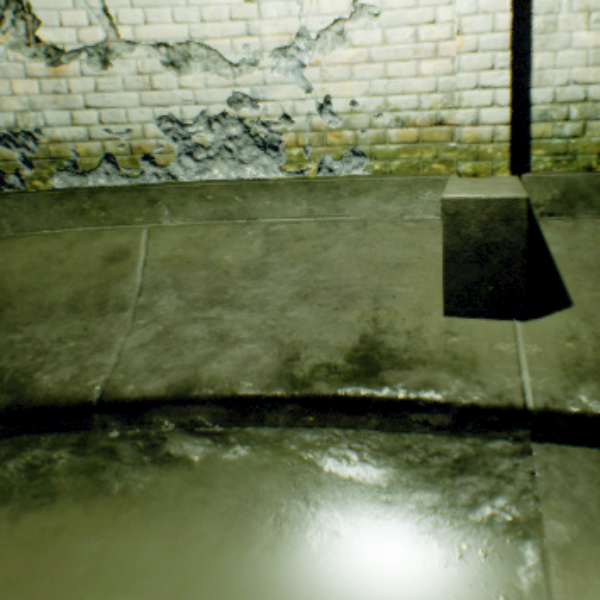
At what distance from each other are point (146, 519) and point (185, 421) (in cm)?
46

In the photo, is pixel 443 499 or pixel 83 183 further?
pixel 83 183

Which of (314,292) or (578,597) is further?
(314,292)

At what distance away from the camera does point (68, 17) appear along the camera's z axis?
2941 millimetres

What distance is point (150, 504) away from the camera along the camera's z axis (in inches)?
66.2

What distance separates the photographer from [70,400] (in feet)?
6.68

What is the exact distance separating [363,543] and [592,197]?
2157 millimetres

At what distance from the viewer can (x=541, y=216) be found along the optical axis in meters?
2.80

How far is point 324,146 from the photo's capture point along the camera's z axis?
309 centimetres

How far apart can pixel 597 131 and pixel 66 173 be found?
3.01 metres

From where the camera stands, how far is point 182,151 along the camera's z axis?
3.19m

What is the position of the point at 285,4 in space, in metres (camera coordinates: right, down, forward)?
(-0.08, -1.68, 2.84)

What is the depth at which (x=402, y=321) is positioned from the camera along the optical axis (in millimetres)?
2367

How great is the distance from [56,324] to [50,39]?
165 centimetres

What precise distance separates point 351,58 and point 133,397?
6.87 ft

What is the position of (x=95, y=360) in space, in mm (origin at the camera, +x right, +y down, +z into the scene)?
(-806, 212, 2300)

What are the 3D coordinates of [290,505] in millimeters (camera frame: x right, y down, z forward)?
(-18, 545, 1623)

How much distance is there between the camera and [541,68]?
264 centimetres

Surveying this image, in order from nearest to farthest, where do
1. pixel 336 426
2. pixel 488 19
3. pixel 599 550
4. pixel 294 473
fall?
pixel 599 550, pixel 294 473, pixel 336 426, pixel 488 19

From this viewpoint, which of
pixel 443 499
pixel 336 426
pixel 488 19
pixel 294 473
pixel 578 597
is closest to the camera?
pixel 578 597

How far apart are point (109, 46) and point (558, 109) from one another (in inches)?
100

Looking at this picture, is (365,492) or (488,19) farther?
(488,19)

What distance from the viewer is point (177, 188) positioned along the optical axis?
3160 millimetres
